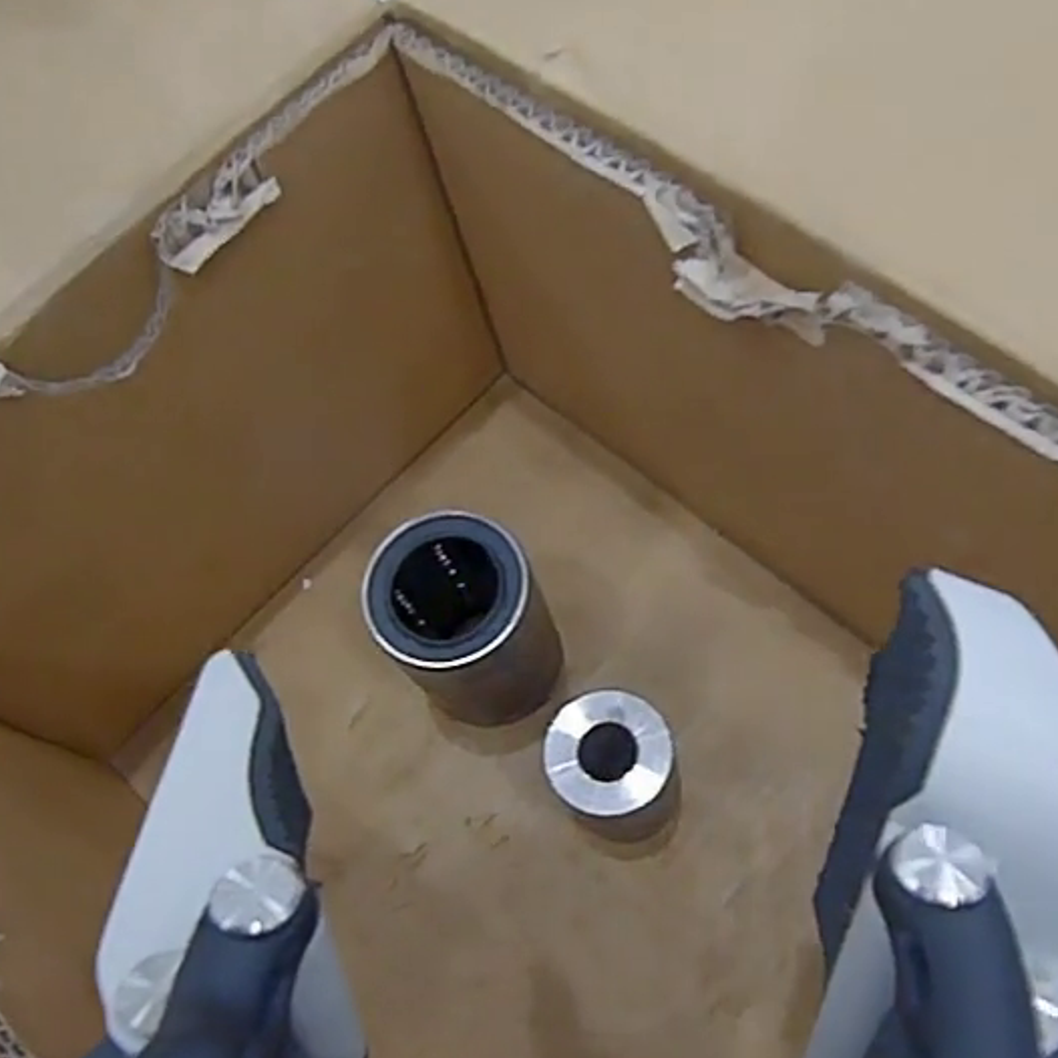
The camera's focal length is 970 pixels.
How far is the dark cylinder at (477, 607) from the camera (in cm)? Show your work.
Real size ≈ 4.6 cm
Endpoints: (411, 672), (525, 562)
Size in pixels = √((525 − 411)² + (672 − 562)²) = 158 px
Distance = focal length × real size ÷ size in pixels = 970 × 4.6 ÷ 158 = 28.2 cm
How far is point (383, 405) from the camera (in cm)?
34.7
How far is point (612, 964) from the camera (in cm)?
30.7
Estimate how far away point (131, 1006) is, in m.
0.083
